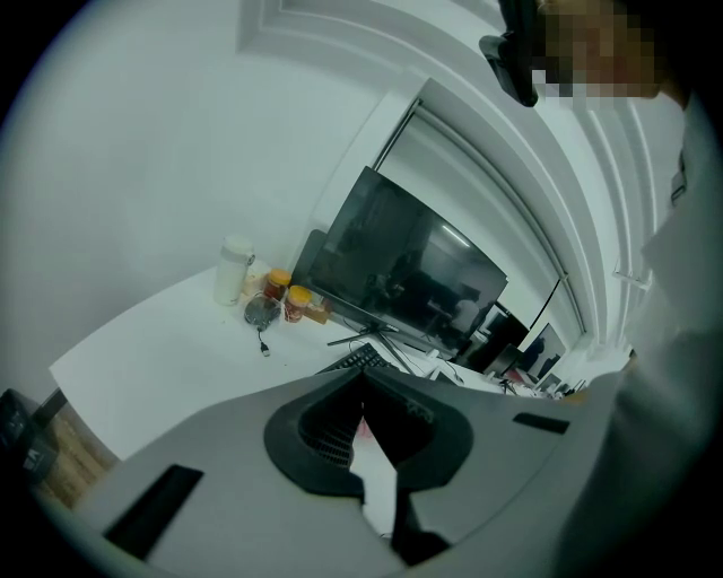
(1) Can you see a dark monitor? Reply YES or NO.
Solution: YES
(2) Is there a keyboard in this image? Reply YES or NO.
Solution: YES
